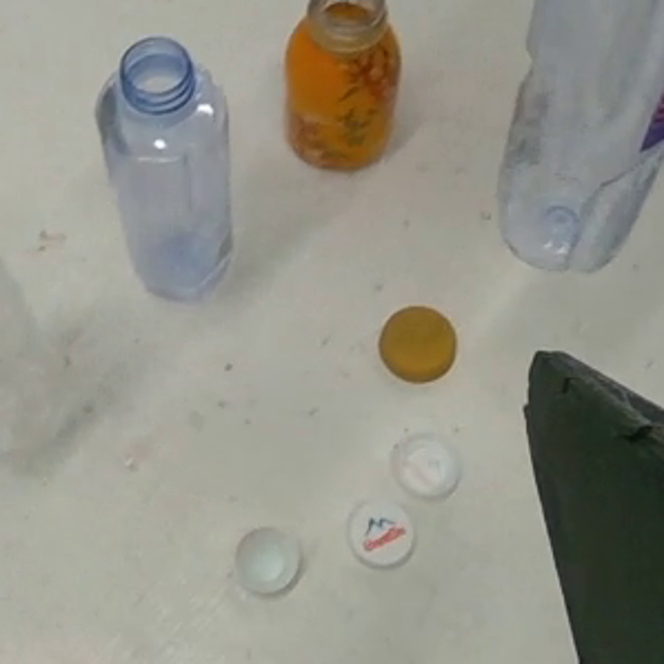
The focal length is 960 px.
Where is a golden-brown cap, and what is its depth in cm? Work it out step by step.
Position in the image: (418, 345)
Opposite edges: (378, 344), (456, 344)
Span in pixels = 456 − 378 = 78 px
Real span ≈ 4.1 cm
Depth = focal length × real span / span in pixels = 960 × 4.1 / 78 = 50.5 cm
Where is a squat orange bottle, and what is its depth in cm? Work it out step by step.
Position in the image: (343, 72)
Opposite edges: (285, 72), (398, 72)
Span in pixels = 398 − 285 = 113 px
Real span ≈ 5.9 cm
Depth = focal length × real span / span in pixels = 960 × 5.9 / 113 = 50.1 cm
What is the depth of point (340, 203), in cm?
55.7
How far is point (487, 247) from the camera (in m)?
0.55
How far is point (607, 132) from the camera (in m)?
0.31
